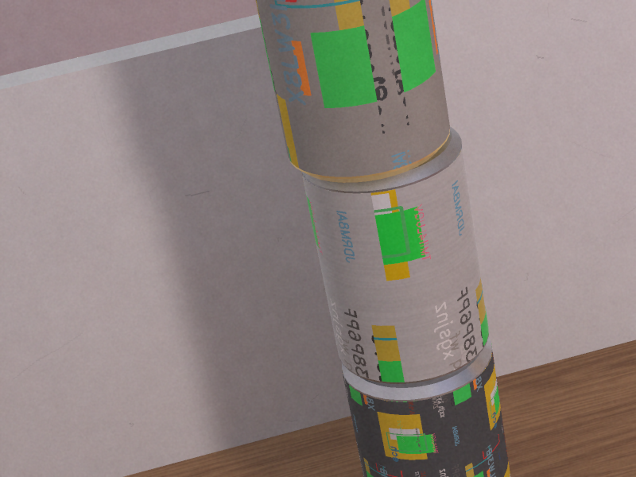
Seen from the camera, the can at pixel [402, 270] lies at a depth of 26 inches.
The surface at [601, 195] has a depth from the camera of 33 inches.
The z-distance from the camera to the surface at [448, 460] is 28 inches.
The camera depth at the surface at [407, 116] is 25 inches.
Seen from the camera, the surface at [415, 350] lies at a depth of 27 inches.
Relative to the camera, the surface at [402, 13] sits at a depth of 24 inches.
From the camera's viewpoint, the farther of the surface at [500, 444] and the surface at [365, 56] is the surface at [500, 444].
